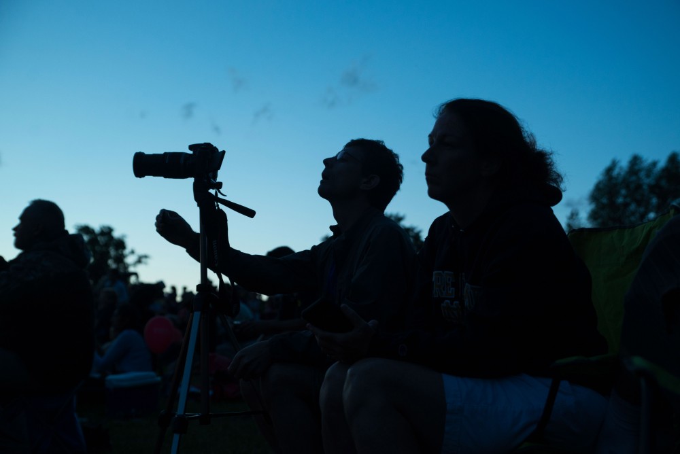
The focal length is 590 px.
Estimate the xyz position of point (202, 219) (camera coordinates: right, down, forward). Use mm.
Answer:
(-648, -34, 2793)

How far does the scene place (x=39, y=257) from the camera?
12.3 ft

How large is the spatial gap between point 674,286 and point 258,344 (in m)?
1.75

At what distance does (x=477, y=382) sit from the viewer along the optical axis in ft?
5.38

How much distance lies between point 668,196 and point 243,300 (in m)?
32.1

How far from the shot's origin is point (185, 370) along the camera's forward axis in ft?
8.45

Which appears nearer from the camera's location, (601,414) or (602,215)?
(601,414)

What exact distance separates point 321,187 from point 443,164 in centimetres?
114

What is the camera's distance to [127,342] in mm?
7160

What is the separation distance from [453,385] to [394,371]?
6.6 inches

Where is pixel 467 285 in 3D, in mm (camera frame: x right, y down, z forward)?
(409, 189, 1896)

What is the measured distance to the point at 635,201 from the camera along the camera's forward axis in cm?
3769

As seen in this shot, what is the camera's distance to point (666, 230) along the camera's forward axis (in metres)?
1.23

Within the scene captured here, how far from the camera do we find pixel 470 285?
6.15 ft

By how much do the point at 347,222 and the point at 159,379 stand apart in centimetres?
466

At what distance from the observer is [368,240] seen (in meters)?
2.75

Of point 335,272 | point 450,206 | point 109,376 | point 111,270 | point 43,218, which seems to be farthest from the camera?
point 111,270

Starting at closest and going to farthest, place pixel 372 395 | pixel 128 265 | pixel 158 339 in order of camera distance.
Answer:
pixel 372 395, pixel 158 339, pixel 128 265

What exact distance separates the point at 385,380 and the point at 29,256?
2.99m

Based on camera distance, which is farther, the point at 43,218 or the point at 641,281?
the point at 43,218

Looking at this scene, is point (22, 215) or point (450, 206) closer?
point (450, 206)

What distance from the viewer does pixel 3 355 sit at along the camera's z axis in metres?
3.41

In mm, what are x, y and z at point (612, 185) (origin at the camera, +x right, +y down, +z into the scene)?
(17778, -2730, 38562)
